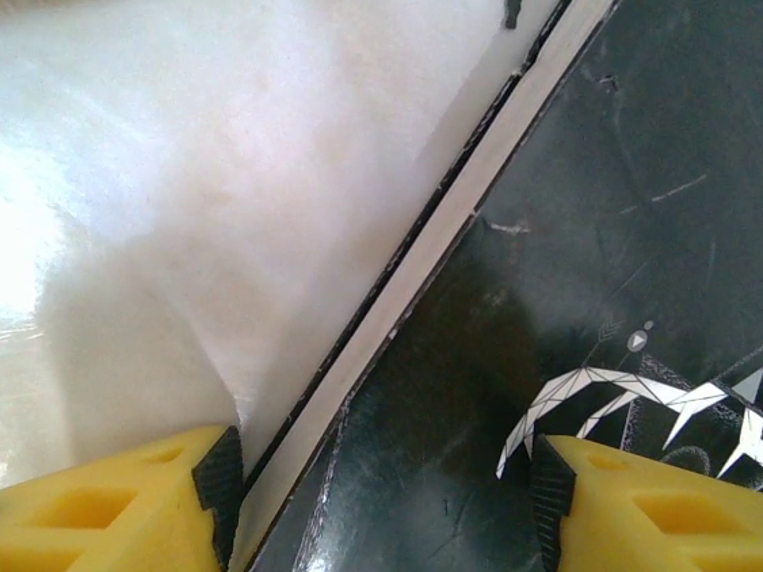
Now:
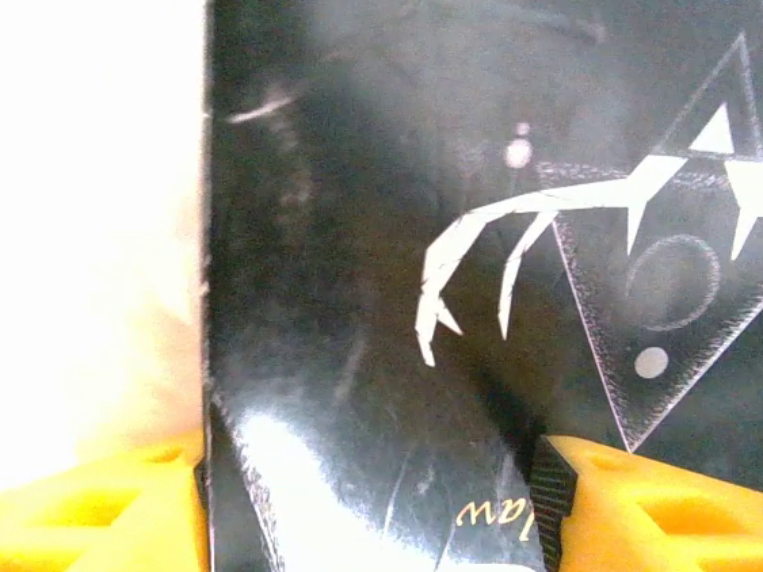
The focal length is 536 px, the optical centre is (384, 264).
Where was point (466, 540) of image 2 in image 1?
out of view
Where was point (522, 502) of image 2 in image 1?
out of view
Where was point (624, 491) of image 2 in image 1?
on the gripper
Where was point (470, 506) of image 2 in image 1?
out of view
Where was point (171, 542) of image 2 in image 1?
on the gripper
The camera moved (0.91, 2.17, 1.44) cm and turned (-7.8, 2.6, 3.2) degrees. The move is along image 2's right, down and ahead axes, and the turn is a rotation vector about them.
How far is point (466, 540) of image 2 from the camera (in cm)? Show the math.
In image 1: out of view, so can't triangulate
Depth ≈ 9.5 cm
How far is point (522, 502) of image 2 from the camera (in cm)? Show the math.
In image 1: out of view, so can't triangulate
Depth ≈ 9.6 cm
